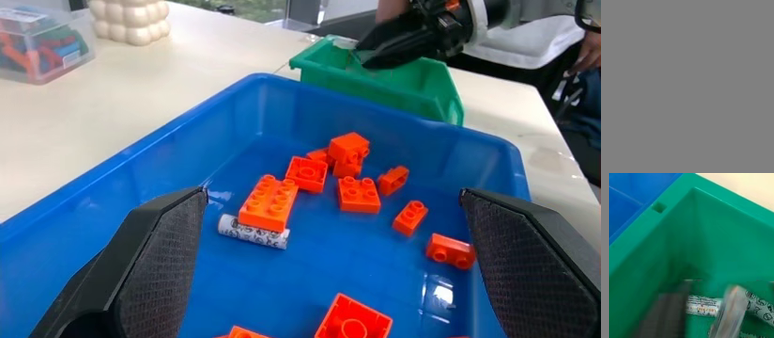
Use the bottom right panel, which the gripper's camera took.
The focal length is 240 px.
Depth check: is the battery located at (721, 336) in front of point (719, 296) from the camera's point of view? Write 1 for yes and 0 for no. 1
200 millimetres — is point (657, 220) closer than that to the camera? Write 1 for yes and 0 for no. 1
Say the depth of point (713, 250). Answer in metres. roughly 0.164 metres
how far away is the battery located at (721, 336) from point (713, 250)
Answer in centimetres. roughly 5.8 centimetres
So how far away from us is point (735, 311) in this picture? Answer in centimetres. roughly 14.1 centimetres
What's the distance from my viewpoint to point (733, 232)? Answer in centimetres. roughly 14.2 centimetres
